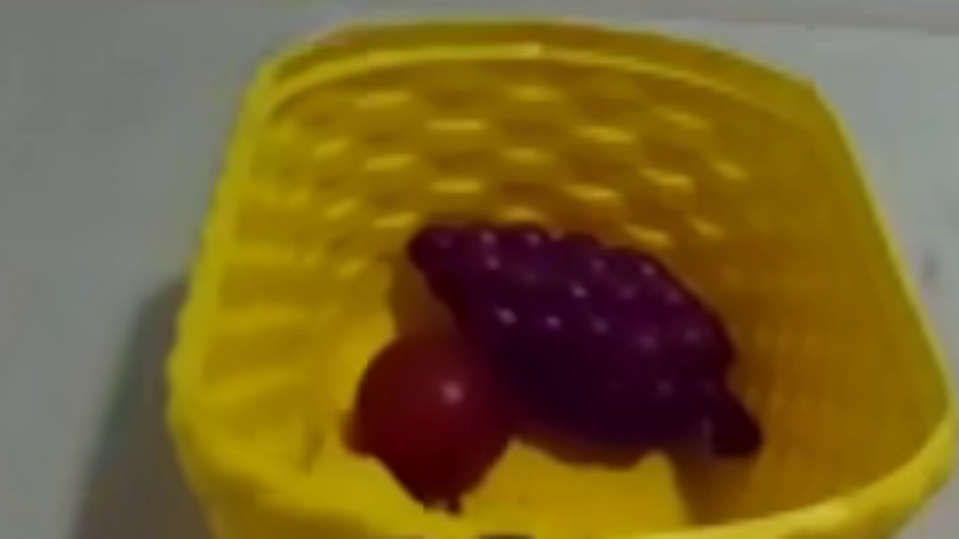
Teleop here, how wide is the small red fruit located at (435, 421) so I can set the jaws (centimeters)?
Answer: 4.9 centimeters.
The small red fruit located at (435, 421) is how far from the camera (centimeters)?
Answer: 40.7 centimeters.
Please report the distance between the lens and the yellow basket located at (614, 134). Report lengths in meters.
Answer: 0.464 meters.
